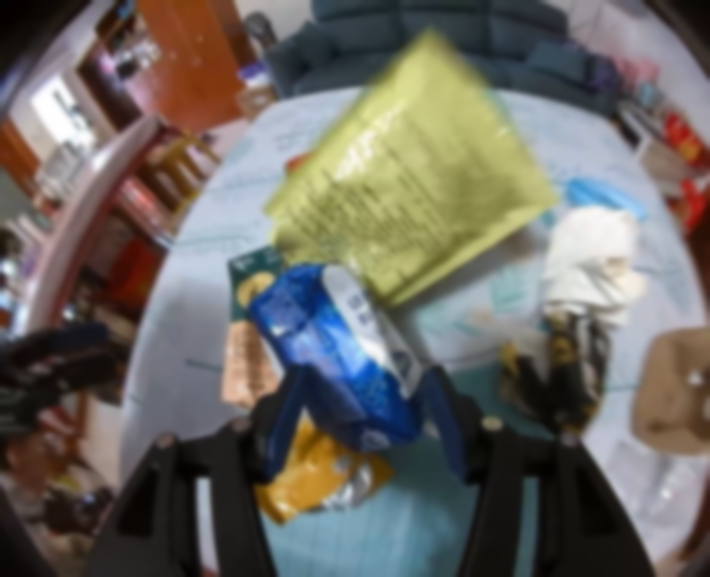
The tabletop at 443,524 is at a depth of 5 inches.
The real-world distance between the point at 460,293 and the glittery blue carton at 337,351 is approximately 4 inches.
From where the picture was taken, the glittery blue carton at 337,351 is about 4 inches away.
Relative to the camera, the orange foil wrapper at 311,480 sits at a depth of 5 inches.
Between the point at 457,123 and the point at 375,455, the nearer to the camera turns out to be the point at 457,123.
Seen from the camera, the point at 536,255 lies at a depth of 7 inches.
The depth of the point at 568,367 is 4 inches.
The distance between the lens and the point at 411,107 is 4 inches.
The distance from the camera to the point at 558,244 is 6 inches.
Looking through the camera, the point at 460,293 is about 7 inches away.
